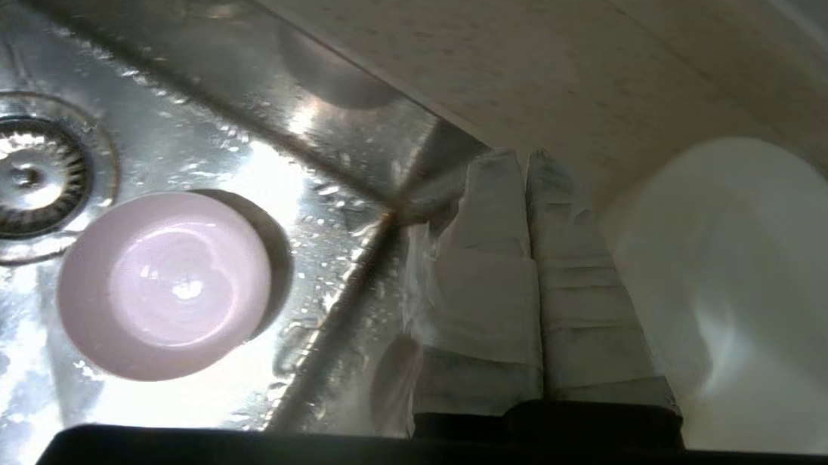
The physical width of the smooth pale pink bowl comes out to 13.9 centimetres.
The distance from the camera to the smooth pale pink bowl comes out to 34.9 centimetres.
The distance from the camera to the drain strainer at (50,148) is 34.1 centimetres.
